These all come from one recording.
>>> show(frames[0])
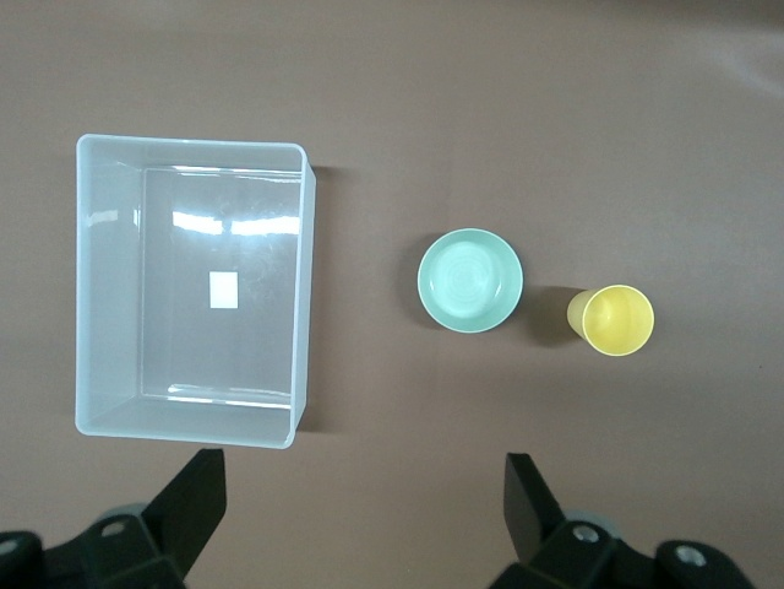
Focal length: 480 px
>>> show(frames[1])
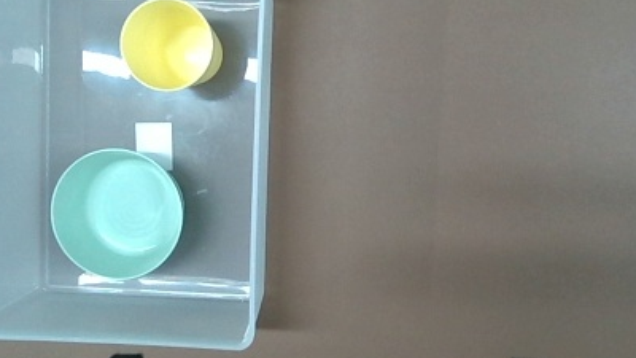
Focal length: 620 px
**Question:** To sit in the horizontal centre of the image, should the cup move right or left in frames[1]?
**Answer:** right

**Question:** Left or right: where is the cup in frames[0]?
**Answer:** right

